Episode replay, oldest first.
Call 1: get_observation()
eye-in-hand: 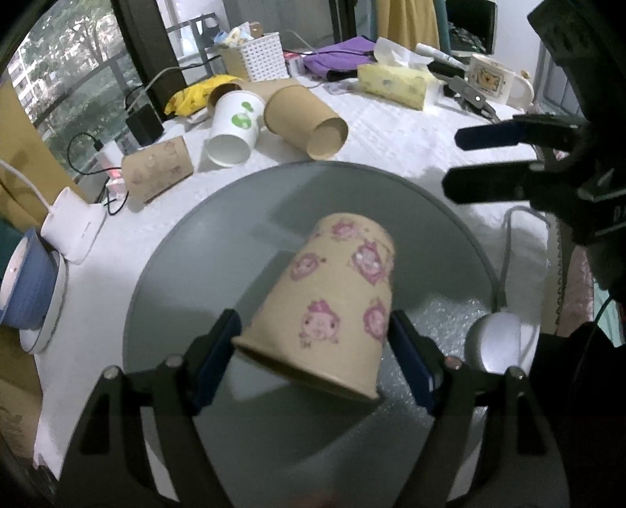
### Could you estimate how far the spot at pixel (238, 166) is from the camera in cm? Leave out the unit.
26.5

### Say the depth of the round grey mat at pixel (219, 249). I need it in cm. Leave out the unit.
20.0

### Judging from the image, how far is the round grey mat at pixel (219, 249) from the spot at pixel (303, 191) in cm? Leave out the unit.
9.3

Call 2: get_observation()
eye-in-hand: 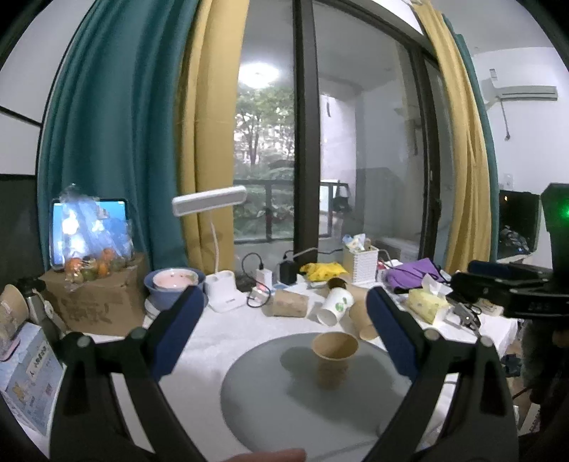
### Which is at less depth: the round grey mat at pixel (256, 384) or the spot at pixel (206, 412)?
spot at pixel (206, 412)

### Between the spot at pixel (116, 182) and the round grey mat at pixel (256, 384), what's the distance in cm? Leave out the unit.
62.1

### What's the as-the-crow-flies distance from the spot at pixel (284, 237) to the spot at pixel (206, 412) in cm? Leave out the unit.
65.2

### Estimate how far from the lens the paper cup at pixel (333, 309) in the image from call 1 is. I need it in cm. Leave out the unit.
9.1

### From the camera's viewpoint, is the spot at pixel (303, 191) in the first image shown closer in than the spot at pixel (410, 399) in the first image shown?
nope

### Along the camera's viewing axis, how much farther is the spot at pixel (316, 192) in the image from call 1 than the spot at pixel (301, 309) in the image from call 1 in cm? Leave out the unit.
12.6

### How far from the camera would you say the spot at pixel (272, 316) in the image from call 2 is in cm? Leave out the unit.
53.1

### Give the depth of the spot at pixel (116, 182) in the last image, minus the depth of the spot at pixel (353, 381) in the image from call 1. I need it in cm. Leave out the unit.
41.7

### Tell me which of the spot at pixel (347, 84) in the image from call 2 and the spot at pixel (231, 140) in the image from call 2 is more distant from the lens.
spot at pixel (347, 84) in the image from call 2

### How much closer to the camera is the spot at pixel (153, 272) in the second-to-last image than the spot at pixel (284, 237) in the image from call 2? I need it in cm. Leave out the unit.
62.2

